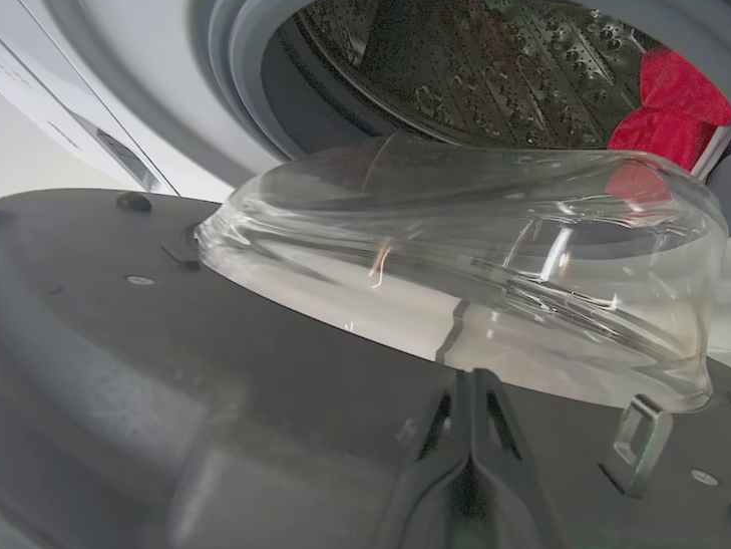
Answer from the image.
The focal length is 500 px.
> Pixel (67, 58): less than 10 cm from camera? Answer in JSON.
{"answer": false}
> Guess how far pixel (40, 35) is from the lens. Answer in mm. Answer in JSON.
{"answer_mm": 263}
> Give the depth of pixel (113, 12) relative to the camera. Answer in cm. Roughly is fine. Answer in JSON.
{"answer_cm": 24}
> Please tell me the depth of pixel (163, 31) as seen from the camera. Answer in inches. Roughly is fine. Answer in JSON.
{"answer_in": 10}
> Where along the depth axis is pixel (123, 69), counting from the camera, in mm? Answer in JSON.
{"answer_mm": 295}
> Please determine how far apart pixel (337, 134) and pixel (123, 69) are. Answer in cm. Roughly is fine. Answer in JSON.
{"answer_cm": 13}
